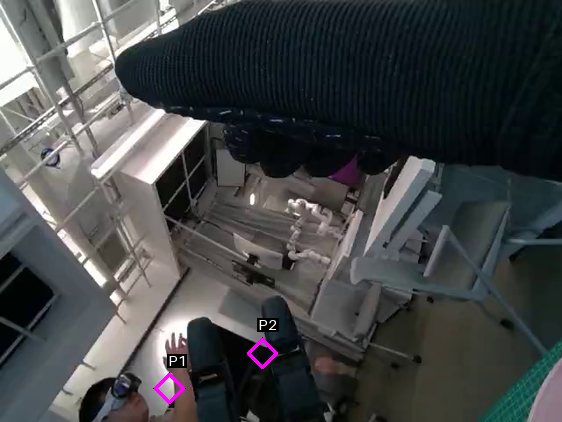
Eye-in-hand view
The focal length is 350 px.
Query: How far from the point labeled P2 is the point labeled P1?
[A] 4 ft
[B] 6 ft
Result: A
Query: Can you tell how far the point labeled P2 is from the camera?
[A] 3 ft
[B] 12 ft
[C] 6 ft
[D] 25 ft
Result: B
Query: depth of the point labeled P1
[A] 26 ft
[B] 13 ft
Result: B
